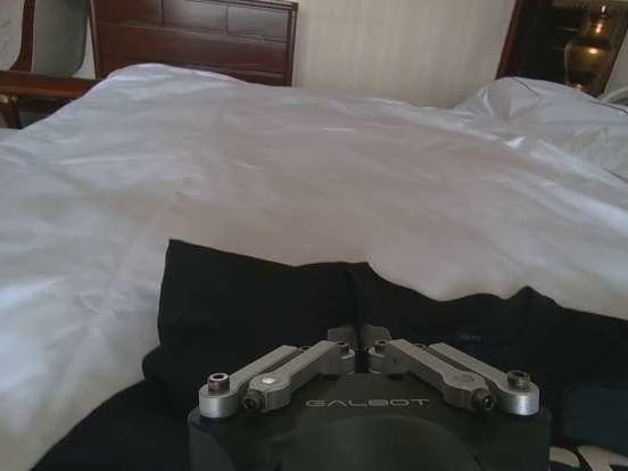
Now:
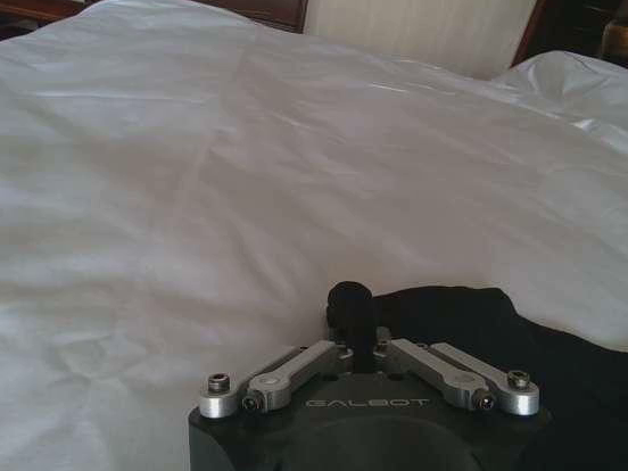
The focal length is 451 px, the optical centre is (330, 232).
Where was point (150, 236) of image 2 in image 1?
[134, 246]
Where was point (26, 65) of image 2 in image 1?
[52, 142]
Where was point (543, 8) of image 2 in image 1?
[515, 33]
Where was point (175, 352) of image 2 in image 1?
[144, 301]
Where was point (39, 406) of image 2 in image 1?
[73, 324]
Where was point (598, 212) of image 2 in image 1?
[481, 211]
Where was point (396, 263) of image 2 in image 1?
[296, 254]
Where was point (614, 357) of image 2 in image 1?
[434, 300]
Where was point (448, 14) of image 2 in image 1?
[428, 47]
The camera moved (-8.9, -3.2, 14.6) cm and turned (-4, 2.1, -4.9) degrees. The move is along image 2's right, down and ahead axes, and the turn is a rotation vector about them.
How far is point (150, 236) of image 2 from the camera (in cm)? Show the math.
Match in image 1: (134, 246)
Lens distortion: small
Without the rotation = (134, 246) rotated by (4, -2.1, 4.9) degrees = (115, 197)
Parallax in y = 197 − 236 = -39 px
Pixels from centre = 197 − 232 = -35 px
Depth = (focal length × move down − pixels from centre × move ahead) ÷ parallax = (451 × (-3.2) − (-35) × 14.6) ÷ (-39) = (-1443.2 − (-511)) ÷ (-39) = -932.2 ÷ (-39) = 23.9 cm
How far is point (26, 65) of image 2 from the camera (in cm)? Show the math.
Match in image 1: (52, 142)
Lens distortion: small
Without the rotation = (52, 142) rotated by (4, -2.1, 4.9) degrees = (34, 81)
Parallax in y = 81 − 65 = 16 px
Pixels from centre = 81 − 232 = -151 px
Depth = (focal length × move down − pixels from centre × move ahead) ÷ parallax = (451 × (-3.2) − (-151) × 14.6) ÷ 16 = (-1443.2 − (-2204.6)) ÷ 16 = 761.4 ÷ 16 = 47.6 cm
